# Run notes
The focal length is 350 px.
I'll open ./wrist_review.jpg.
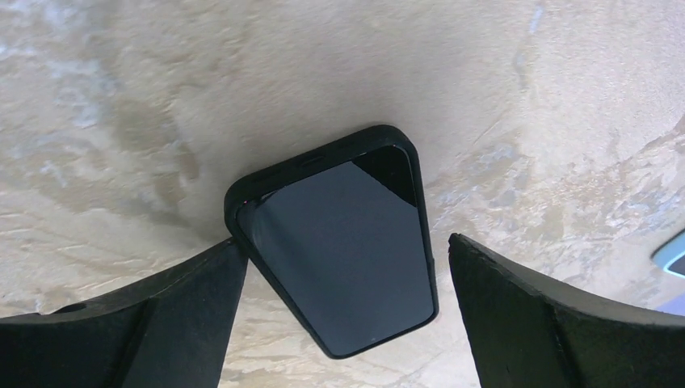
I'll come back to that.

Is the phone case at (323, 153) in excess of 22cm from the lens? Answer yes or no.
no
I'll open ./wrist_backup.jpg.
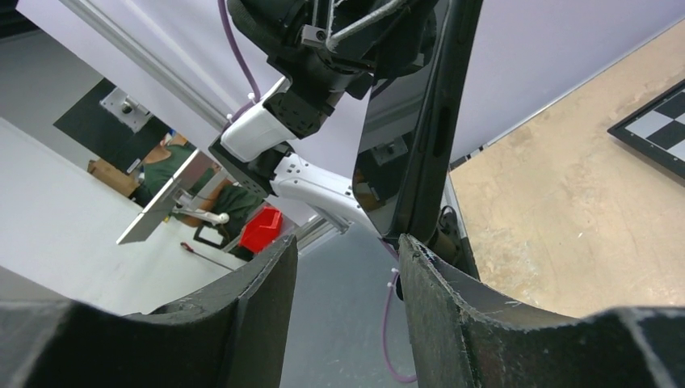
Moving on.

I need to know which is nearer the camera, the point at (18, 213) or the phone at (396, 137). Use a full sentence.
Out of the point at (18, 213) and the phone at (396, 137), closest to the camera is the phone at (396, 137).
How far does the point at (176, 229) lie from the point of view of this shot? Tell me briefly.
The camera depth at the point at (176, 229) is 293.0cm.
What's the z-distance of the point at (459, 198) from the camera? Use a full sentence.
The picture puts the point at (459, 198) at a depth of 66.2cm.
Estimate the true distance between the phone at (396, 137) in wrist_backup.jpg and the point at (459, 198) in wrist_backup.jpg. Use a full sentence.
The vector from the phone at (396, 137) in wrist_backup.jpg to the point at (459, 198) in wrist_backup.jpg has a length of 53.6cm.
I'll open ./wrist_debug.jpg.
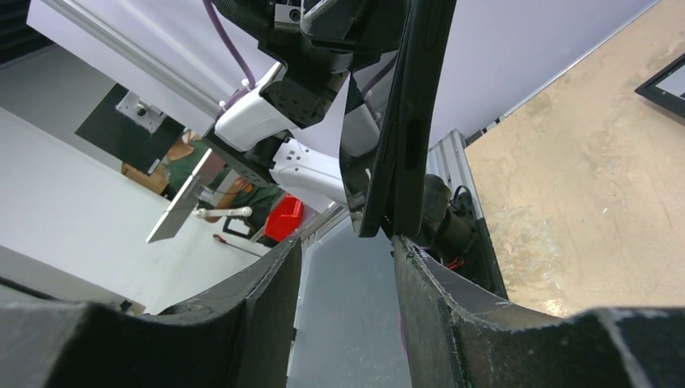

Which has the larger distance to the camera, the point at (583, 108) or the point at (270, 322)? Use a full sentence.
Seen from the camera, of the point at (583, 108) and the point at (270, 322) the further one is the point at (583, 108).
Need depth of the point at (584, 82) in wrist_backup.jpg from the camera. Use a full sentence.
The camera sees the point at (584, 82) in wrist_backup.jpg at a depth of 65.2cm.
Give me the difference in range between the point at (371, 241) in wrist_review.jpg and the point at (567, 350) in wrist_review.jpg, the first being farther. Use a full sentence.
The range offset of the point at (371, 241) in wrist_review.jpg beyond the point at (567, 350) in wrist_review.jpg is 9.1cm.
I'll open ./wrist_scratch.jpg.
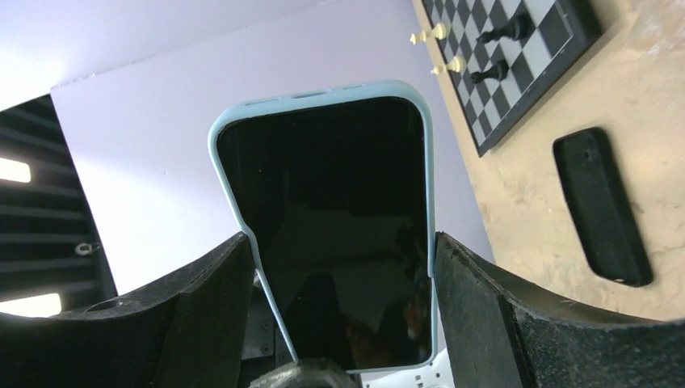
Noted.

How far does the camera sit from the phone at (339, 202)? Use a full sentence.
The camera sees the phone at (339, 202) at a depth of 12.7cm.
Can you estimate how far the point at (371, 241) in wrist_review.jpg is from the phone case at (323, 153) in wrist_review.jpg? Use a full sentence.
Taking depth into account, the phone case at (323, 153) in wrist_review.jpg and the point at (371, 241) in wrist_review.jpg are 5.0cm apart.
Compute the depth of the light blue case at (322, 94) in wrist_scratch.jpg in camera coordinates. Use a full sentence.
Judging by eye, the light blue case at (322, 94) in wrist_scratch.jpg is 11.0cm from the camera.
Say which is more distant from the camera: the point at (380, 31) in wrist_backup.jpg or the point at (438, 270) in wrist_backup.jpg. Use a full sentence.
As for the point at (380, 31) in wrist_backup.jpg and the point at (438, 270) in wrist_backup.jpg, the farther away is the point at (380, 31) in wrist_backup.jpg.
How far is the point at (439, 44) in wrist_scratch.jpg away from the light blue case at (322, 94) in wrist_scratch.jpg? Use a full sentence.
The straight-line distance between the point at (439, 44) in wrist_scratch.jpg and the light blue case at (322, 94) in wrist_scratch.jpg is 58.1cm.
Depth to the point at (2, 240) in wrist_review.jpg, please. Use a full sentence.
The point at (2, 240) in wrist_review.jpg is at a depth of 12.0cm.
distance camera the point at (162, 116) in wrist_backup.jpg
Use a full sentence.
The camera sees the point at (162, 116) in wrist_backup.jpg at a depth of 96.1cm.
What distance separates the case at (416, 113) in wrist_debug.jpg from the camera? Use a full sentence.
The case at (416, 113) in wrist_debug.jpg lies at roughly 11.1cm from the camera.
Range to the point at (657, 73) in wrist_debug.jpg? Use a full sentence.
Looking through the camera, the point at (657, 73) in wrist_debug.jpg is about 41.9cm away.
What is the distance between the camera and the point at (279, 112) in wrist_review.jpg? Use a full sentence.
The distance from the camera to the point at (279, 112) in wrist_review.jpg comes out to 11.7cm.
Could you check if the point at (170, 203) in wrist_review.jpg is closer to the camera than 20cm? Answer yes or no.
yes
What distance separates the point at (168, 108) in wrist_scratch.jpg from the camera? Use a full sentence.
The point at (168, 108) in wrist_scratch.jpg is at a depth of 84.8cm.
